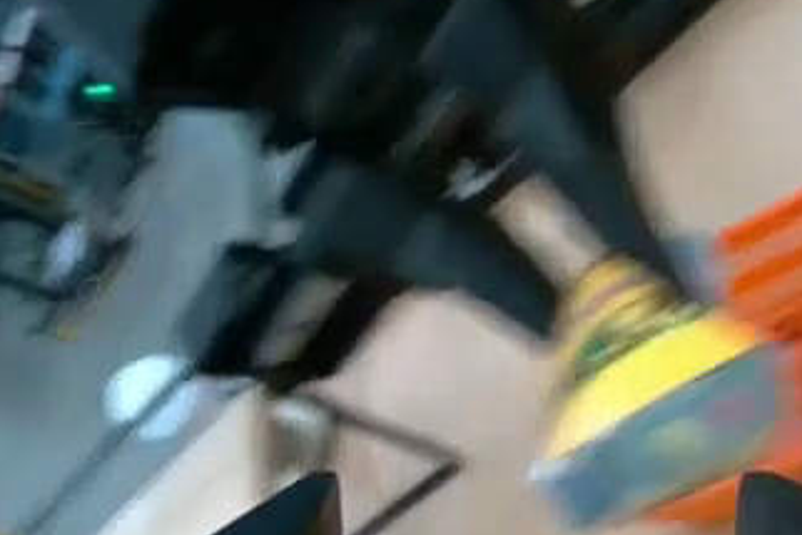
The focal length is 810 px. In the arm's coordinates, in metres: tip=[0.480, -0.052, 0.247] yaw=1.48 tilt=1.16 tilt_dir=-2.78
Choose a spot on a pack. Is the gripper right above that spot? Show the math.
Pack: at (658, 389)
Spot straight below the gripper: (556, 509)
Gap right in the image ≈ 0.018 m
Gap up in the image ≈ 0.011 m
Image right, in the arm's axes = (cos(yaw), sin(yaw)) = (cos(1.48), sin(1.48)) = (0.091, 0.996)
Image up, in the arm's axes = (-sin(yaw), cos(yaw)) = (-0.996, 0.091)
Move = gap right * image right + gap up * image up = 0.018 * (0.091, 0.996) + 0.011 * (-0.996, 0.091) = (-0.009, 0.019) m
New position = tip + move = (0.480, -0.052) + (-0.009, 0.019) = (0.471, -0.033) m
Distance to move = sqrt((-0.009)^2 + 0.019^2) = 0.021 m
Lined up (within 0.02 m)? 0.021 >= 0.02, so no
